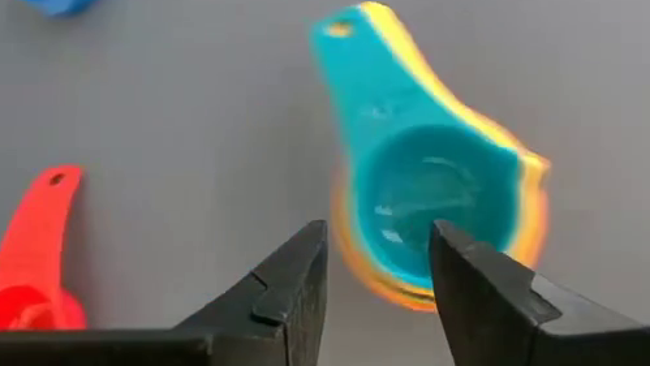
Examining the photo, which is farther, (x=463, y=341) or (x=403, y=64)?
(x=403, y=64)

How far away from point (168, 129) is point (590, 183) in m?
0.23

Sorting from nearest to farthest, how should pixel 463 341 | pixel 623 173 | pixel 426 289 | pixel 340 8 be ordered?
pixel 463 341 < pixel 426 289 < pixel 623 173 < pixel 340 8

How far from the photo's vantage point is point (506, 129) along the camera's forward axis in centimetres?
21.2

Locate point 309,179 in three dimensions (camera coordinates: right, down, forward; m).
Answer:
(-0.008, -0.002, 0.230)

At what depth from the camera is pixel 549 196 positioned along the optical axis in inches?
7.96

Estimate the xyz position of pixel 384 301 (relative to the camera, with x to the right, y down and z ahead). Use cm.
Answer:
(3.0, 5.9, 21.0)

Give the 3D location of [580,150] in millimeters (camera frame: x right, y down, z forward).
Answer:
(128, -16, 203)

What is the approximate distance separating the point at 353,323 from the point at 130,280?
5.04 inches

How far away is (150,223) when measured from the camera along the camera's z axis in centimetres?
24.7

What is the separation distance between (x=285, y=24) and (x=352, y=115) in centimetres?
11.2

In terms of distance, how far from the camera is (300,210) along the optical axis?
0.23 m

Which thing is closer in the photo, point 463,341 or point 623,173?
point 463,341

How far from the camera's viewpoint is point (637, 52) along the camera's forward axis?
0.20 m

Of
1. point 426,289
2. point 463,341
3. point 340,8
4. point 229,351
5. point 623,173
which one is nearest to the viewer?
point 229,351

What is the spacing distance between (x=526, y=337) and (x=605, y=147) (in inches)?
7.24

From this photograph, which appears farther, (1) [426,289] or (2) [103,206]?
(2) [103,206]

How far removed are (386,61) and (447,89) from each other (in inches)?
2.61

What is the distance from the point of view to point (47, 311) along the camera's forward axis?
234 mm

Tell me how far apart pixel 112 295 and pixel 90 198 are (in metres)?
0.06

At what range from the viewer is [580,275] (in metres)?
0.19

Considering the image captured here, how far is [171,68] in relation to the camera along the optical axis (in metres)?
0.26

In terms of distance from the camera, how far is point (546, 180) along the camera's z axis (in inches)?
8.02
